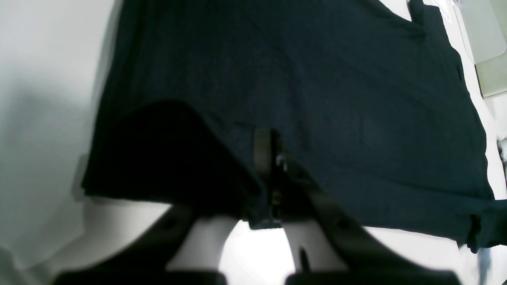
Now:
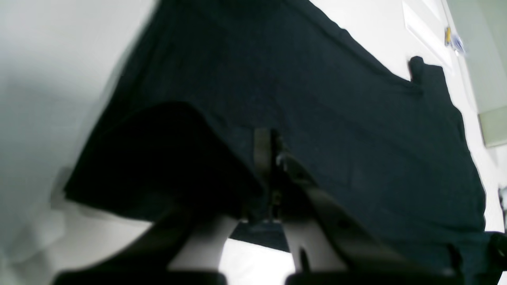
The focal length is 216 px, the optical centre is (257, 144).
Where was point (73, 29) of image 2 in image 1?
out of view
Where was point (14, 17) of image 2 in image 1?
out of view
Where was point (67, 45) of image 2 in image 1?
out of view
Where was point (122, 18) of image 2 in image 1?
out of view
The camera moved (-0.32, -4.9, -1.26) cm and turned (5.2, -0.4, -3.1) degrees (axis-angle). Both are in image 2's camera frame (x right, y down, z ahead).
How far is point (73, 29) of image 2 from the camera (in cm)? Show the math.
In image 1: out of view, so can't triangulate
Estimated depth ~ 14.7 cm
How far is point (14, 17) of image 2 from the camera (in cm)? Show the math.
In image 1: out of view, so can't triangulate
Estimated depth ~ 13.3 cm
